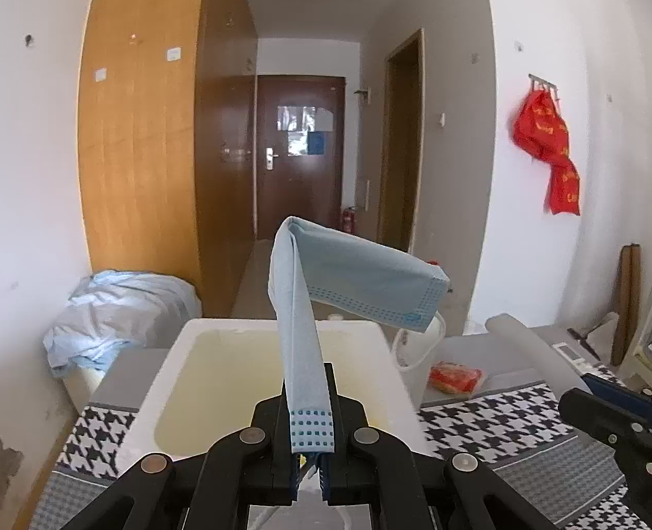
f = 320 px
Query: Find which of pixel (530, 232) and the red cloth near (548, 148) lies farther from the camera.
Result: Pixel (530, 232)
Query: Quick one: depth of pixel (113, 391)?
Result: 0.37 m
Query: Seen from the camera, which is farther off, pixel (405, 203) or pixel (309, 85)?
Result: Pixel (309, 85)
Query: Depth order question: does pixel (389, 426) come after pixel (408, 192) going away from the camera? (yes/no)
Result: No
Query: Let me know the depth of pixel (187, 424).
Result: 0.20 m
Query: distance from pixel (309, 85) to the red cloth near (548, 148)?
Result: 2.97 m
